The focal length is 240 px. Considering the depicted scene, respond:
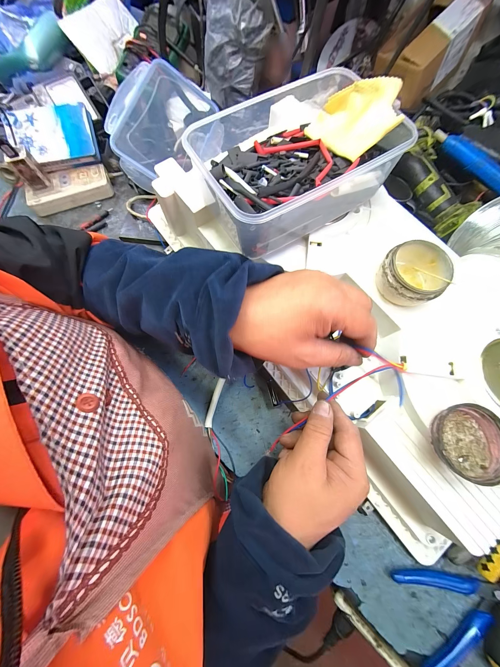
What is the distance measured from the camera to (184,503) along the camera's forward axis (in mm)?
216

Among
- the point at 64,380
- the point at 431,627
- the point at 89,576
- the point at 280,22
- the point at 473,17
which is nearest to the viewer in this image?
the point at 89,576

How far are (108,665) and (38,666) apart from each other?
3.3 centimetres

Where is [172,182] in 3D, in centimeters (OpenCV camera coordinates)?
(-9.8, -19.1, 29.8)

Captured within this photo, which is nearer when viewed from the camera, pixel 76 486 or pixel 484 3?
pixel 76 486

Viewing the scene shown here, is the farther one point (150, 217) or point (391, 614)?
point (150, 217)

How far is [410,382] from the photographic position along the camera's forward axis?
232 millimetres

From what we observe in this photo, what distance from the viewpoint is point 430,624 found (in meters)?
0.249

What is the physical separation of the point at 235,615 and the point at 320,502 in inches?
4.47

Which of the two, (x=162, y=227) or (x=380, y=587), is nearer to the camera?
(x=380, y=587)

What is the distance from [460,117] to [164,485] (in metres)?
0.687

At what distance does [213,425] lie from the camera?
12.68 inches

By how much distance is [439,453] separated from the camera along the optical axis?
20.0 centimetres

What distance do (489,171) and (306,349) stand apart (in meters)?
0.445

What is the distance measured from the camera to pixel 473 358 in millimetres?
239

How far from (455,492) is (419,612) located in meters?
0.155

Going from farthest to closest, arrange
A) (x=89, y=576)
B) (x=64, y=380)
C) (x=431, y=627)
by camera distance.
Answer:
(x=431, y=627) > (x=64, y=380) > (x=89, y=576)

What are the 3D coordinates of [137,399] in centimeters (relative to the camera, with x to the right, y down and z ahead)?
(-11.1, 6.5, 23.2)

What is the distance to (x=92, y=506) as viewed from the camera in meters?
0.152

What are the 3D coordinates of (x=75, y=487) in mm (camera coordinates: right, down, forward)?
(-108, 95, 145)

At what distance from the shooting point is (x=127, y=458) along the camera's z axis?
19.0 centimetres

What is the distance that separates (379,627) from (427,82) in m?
0.759

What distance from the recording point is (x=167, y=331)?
21.0cm
